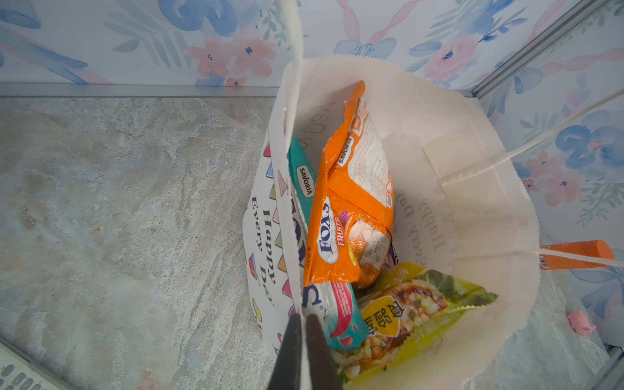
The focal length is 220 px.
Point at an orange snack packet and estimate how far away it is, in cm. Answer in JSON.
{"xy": [352, 217], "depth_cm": 16.8}
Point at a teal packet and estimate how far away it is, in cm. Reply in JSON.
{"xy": [330, 302], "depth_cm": 13.5}
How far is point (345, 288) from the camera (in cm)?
14.0
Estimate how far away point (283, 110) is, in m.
0.107
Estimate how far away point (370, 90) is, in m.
0.161
